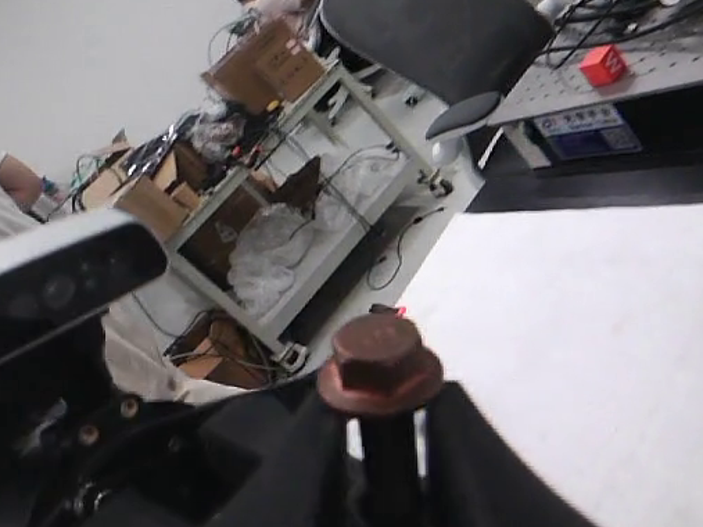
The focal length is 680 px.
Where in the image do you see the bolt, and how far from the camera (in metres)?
(379, 365), 0.100 metres

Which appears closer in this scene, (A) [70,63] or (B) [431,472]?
(B) [431,472]

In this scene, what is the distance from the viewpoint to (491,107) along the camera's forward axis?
1.293 m

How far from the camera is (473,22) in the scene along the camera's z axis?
1710mm

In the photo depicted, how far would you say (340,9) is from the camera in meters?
1.582

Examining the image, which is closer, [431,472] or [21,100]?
[431,472]

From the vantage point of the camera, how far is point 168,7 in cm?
365.9

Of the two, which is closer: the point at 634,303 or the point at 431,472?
the point at 431,472

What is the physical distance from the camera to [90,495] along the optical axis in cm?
20.3

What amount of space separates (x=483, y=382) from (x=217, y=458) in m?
0.434

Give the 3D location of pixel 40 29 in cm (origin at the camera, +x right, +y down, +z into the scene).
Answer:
(-156.0, -117.7, 347.3)

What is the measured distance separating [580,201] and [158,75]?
331.6 cm

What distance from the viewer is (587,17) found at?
0.919 meters

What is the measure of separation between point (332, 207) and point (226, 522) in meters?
2.604

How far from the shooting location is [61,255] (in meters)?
0.211

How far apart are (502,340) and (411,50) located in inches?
45.15

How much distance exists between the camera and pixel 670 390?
19.33 inches

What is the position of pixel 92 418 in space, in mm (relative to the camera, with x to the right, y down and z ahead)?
(-86, 51, 234)
